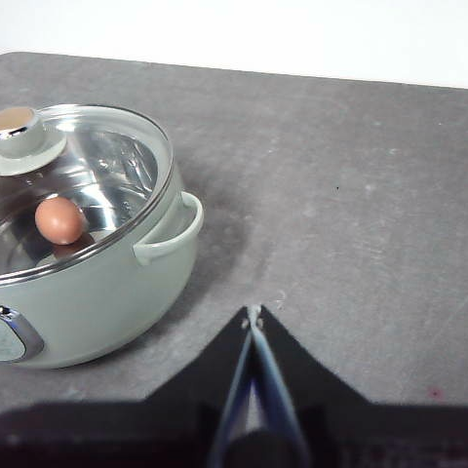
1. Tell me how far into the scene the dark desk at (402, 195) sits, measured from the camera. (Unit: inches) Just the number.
21.0
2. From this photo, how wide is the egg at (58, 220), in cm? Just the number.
4.7
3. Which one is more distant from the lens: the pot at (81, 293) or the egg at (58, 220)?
egg
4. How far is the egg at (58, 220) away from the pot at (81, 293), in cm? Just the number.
12.0
